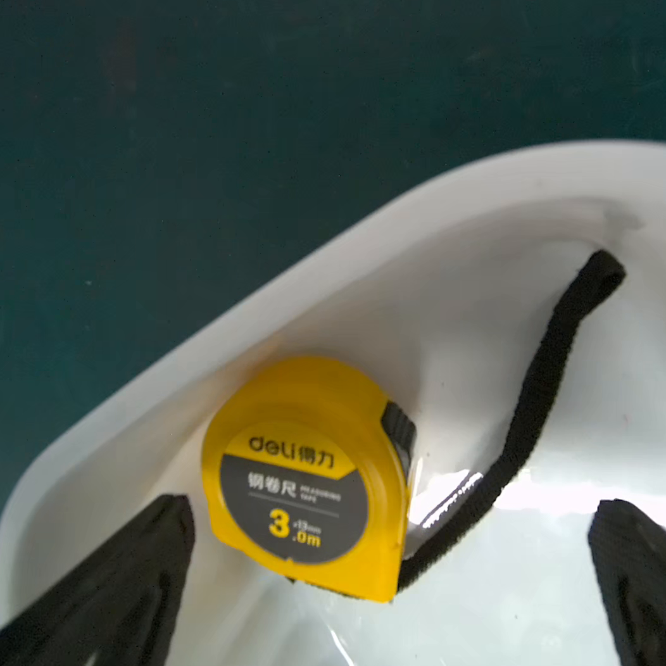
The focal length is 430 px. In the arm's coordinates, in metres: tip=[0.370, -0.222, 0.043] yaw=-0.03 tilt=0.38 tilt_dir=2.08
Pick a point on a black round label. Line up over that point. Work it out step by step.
Black round label: at (300, 512)
Where the gripper would land: (400, 502)
Error right in the image ≈ -0.025 m
Error up in the image ≈ -0.005 m
Image right, in the arm's axes = (cos(yaw), sin(yaw)) = (cos(-0.03), sin(-0.03)) = (1.000, -0.030)
Image up, in the arm's axes = (-sin(yaw), cos(yaw)) = (0.030, 1.000)
Move = error right × image right + error up × image up = -0.025 × (1.000, -0.030) + (-0.005) × (0.030, 1.000) = (-0.025, -0.004) m
Goal = tip + move = (0.370, -0.222) + (-0.025, -0.004) = (0.345, -0.226) m
Length of the move = √((-0.025)² + (-0.004)²) = 0.025 m
Lined up to begin with (within 0.02 m)? 0.025 ≥ 0.02, so no
